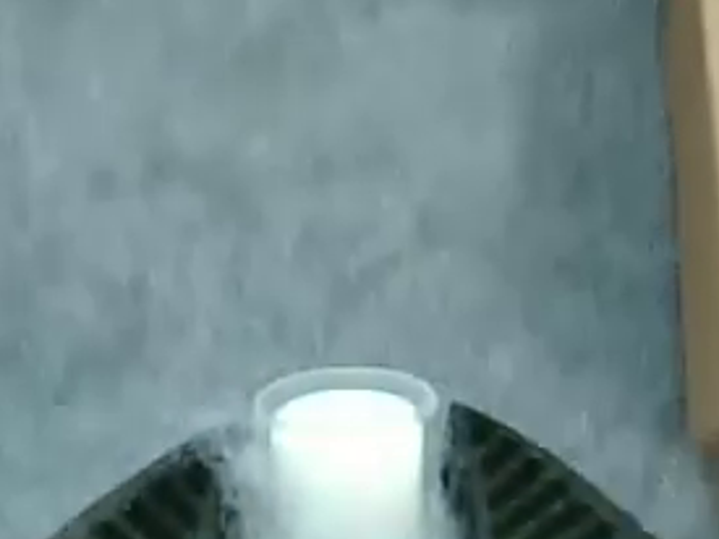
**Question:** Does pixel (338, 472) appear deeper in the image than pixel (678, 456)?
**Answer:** no

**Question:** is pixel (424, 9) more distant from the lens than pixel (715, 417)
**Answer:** yes

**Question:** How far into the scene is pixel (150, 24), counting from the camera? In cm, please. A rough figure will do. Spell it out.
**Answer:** twenty-six centimetres

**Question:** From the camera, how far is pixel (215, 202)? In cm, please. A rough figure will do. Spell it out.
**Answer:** twenty-four centimetres

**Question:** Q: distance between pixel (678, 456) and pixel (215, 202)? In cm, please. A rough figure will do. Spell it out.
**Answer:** ten centimetres

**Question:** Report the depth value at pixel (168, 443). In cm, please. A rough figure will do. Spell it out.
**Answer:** twenty-three centimetres

